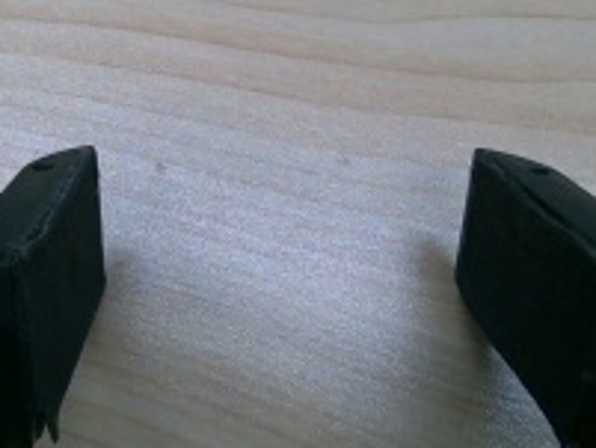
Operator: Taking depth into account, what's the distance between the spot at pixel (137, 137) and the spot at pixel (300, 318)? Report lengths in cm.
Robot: 4.4cm
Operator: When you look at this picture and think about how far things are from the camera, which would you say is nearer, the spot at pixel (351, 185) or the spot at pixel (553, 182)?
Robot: The spot at pixel (553, 182)
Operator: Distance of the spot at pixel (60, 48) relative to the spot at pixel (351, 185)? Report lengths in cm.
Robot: 6.4cm
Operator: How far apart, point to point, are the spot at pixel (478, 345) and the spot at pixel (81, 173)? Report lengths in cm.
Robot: 6.6cm
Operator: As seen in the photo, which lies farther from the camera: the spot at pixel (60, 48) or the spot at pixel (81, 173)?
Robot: The spot at pixel (60, 48)
